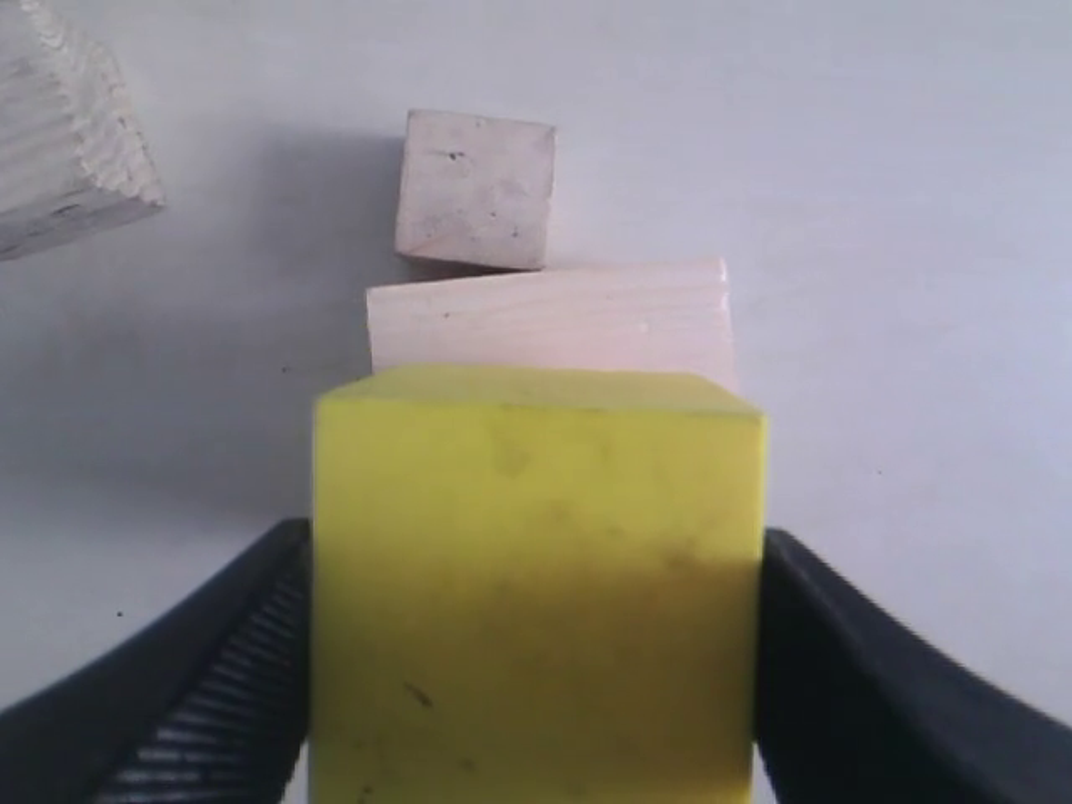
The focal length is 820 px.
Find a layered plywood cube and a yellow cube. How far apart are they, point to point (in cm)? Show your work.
Layered plywood cube: at (478, 175), depth ≈ 21.5 cm
Yellow cube: at (538, 536), depth ≈ 10.9 cm
Gap in the image plane ≈ 7.4 cm
Depth gap = 21.5 - 10.9 = 10.6 cm
Straight-line distance = √(gap in the image plane² + depth gap²) = √(7.4² + 10.6²) = 12.9 cm
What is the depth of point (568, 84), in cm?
25.4
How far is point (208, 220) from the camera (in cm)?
24.9
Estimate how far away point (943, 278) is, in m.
0.266
